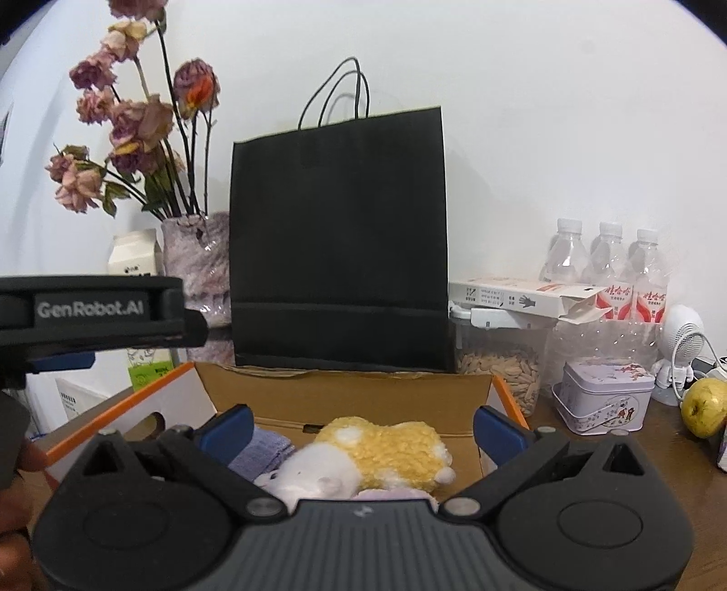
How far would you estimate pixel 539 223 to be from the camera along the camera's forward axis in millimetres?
386

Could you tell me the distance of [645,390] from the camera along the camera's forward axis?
27.2 centimetres

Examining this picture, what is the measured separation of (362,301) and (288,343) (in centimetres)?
10.3

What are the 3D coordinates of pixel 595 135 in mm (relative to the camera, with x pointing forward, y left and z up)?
(326, -317, 264)

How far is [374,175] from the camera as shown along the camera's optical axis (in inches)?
12.28

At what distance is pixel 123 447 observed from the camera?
66mm

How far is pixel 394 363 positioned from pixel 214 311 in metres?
0.236

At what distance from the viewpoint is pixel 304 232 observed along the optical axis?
0.350 meters

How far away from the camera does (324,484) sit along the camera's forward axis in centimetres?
18.1

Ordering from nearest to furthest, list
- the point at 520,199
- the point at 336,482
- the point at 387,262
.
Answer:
1. the point at 336,482
2. the point at 387,262
3. the point at 520,199

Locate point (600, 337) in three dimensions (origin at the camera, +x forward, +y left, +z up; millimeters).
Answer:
(349, -296, -12)

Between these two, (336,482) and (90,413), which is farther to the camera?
(90,413)

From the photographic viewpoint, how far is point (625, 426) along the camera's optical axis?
28.4cm

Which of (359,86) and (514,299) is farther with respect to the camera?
(359,86)

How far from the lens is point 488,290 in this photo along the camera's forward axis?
1.062ft

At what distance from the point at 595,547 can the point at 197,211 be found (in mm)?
457

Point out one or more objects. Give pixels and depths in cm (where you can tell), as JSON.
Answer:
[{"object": "open cardboard box", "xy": [346, 400], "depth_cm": 33.4}, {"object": "tin", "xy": [605, 396], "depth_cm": 28.3}, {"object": "seed jar", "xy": [500, 359], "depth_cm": 34.3}, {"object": "black paper bag", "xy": [339, 241], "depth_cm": 34.1}, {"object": "pear", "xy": [707, 407]}]

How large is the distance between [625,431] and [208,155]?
2.344 ft
